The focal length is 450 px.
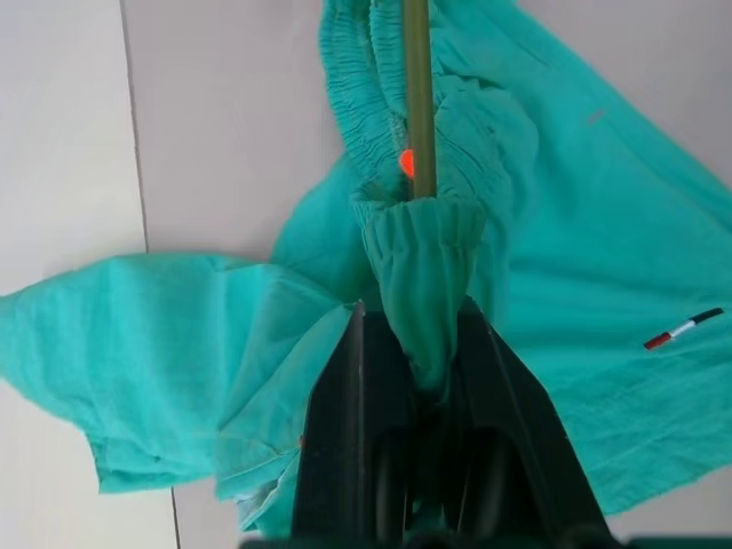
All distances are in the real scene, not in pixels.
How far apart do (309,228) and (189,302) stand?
80mm

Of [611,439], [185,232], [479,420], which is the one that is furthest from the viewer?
[185,232]

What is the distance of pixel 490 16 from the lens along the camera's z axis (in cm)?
22.6

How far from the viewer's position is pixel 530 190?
203 mm

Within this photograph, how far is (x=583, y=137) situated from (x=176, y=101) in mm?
228

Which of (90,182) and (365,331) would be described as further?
(90,182)

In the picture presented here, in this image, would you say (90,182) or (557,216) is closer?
(557,216)

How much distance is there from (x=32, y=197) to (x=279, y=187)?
170 millimetres

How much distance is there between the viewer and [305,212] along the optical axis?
0.23 m

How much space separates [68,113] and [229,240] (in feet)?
0.47

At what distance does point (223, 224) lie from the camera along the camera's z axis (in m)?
0.26

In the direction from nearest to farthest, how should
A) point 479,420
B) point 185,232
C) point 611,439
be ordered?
point 479,420 → point 611,439 → point 185,232

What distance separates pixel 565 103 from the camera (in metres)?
0.21

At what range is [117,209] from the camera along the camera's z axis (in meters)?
0.27

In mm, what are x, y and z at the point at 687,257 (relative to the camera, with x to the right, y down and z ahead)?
(143, -9, 198)

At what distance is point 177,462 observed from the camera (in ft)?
0.79

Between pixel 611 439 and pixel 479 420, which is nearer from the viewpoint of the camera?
pixel 479 420

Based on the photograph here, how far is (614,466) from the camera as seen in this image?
0.658 feet

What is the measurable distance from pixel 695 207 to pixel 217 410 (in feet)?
0.80

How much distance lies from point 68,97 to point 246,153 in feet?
0.44

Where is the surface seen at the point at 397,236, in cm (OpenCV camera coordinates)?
(0.5, -0.6, 6.9)

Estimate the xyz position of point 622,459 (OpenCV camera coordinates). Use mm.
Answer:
(115, 81, 200)

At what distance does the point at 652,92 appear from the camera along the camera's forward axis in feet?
0.69
